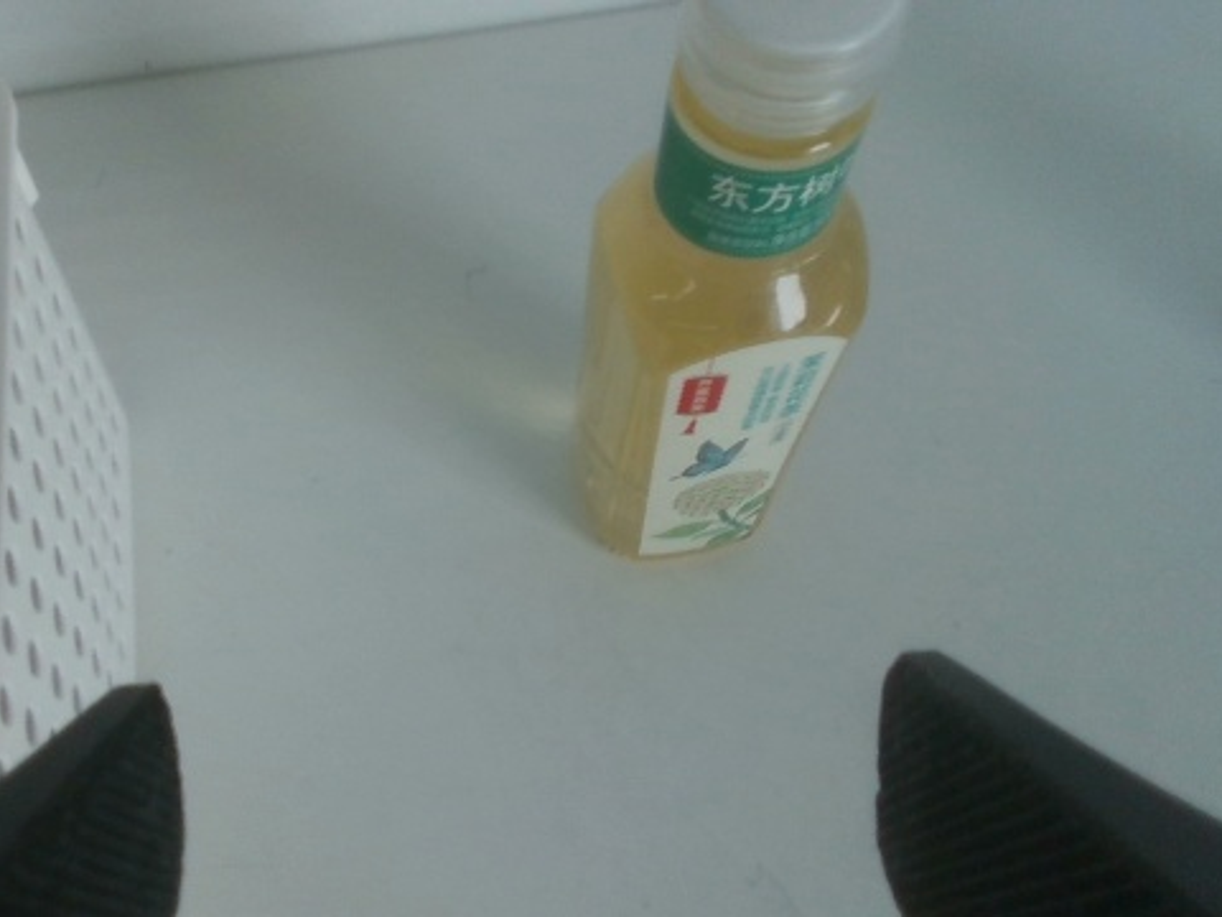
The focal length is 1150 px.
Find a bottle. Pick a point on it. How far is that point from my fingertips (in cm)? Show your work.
Where the fingertips would meet: at (540, 758), depth ~ 11.9 cm
Bottle: at (726, 263), depth ~ 23.8 cm
Forward = object depth - fingertip depth = 23.8 - 11.9 = 11.9 cm
Right of the fingertips ~ 4.2 cm
Down from the fingertips ~ -7.1 cm
Total distance = sqrt(forward**2 + right**2 + down**2) = sqrt(11.9**2 + 4.2**2 + (-7.1)**2) = 14.5 cm
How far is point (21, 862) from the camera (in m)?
0.084
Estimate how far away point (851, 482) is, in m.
0.378
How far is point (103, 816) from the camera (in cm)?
9.8
